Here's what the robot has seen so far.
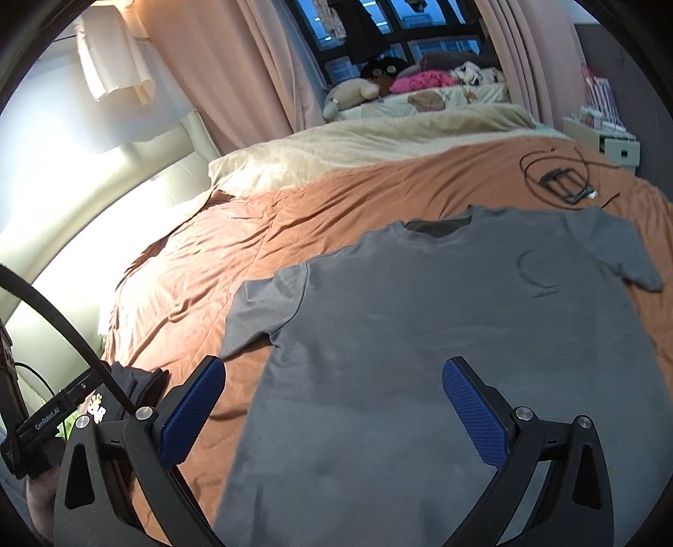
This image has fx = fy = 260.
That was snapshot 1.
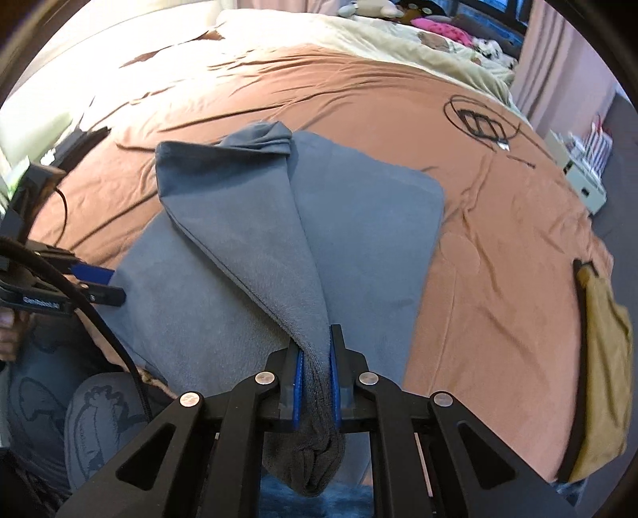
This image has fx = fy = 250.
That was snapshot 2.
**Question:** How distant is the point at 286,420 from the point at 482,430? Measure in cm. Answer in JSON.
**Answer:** {"result_cm": 6.0}

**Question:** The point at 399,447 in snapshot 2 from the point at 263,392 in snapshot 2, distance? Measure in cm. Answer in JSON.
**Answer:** {"result_cm": 4.5}

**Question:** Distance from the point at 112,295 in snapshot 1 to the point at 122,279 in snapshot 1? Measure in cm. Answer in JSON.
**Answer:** {"result_cm": 7.8}

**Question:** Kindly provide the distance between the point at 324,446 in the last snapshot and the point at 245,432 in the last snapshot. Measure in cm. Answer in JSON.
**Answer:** {"result_cm": 5.9}

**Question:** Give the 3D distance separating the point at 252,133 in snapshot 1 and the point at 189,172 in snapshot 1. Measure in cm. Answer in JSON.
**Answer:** {"result_cm": 40.7}

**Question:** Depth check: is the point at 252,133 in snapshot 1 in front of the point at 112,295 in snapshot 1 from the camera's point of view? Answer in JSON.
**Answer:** {"result": false}

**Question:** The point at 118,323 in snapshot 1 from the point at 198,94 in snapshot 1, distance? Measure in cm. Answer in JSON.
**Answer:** {"result_cm": 131.7}

